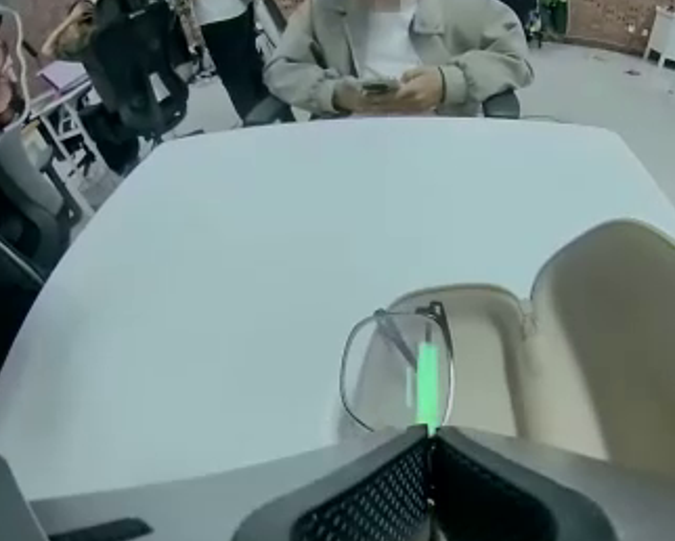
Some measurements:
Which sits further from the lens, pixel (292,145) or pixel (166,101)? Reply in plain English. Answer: Pixel (166,101) is deeper.
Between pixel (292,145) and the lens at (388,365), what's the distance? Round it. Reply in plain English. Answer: Looks like 28 centimeters.
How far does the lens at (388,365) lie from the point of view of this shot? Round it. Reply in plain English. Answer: Somewhere near 16 centimeters.
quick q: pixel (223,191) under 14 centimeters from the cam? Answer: no
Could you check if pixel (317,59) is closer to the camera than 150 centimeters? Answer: yes
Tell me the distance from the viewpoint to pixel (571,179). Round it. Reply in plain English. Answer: 23 centimeters or so.
